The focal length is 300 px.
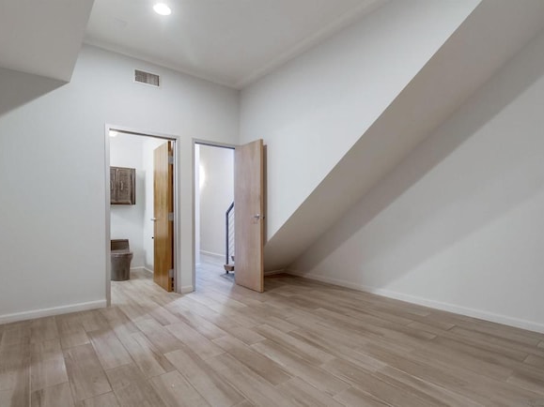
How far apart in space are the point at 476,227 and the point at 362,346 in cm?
172

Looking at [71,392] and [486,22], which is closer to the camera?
[71,392]

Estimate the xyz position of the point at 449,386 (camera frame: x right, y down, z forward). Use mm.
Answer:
(1100, 1139, 1916)

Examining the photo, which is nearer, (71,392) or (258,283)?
(71,392)

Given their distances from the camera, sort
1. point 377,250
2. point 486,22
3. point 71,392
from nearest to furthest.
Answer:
point 71,392
point 486,22
point 377,250

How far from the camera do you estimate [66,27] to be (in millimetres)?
2257

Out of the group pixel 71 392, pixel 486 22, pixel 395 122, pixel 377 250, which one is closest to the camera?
pixel 71 392

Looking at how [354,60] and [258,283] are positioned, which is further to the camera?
[258,283]

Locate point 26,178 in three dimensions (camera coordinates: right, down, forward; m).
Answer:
(-2.46, -0.25, 2.99)

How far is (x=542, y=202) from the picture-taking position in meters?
2.72

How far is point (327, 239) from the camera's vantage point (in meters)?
4.56

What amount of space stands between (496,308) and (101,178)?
14.1 feet

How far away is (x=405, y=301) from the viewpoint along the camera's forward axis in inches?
143

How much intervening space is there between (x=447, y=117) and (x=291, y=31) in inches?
74.3

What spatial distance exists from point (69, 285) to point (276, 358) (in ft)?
7.90

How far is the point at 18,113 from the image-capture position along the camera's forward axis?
2965 millimetres

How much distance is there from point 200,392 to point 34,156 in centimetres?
283

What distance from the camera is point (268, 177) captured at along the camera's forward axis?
166 inches

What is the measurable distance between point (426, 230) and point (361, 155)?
1.15m

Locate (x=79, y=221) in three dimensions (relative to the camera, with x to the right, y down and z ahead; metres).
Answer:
(-2.10, 0.20, 3.28)

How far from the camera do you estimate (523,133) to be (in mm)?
2806

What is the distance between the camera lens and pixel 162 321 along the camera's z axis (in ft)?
9.87

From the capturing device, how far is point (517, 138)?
112 inches
